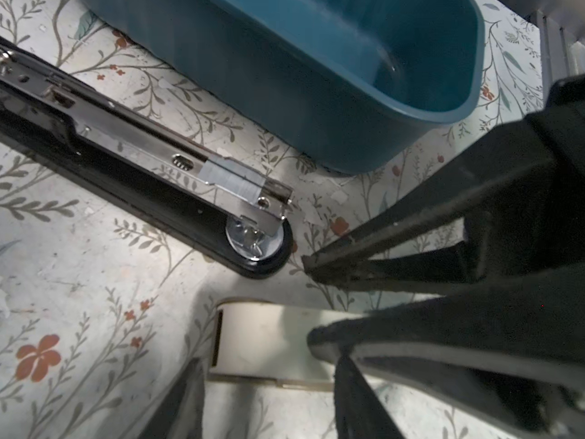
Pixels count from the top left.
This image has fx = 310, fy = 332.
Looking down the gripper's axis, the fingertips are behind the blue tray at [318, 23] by 22.0 cm.
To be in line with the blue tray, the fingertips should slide 4.4 cm right.
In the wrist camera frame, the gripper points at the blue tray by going up.
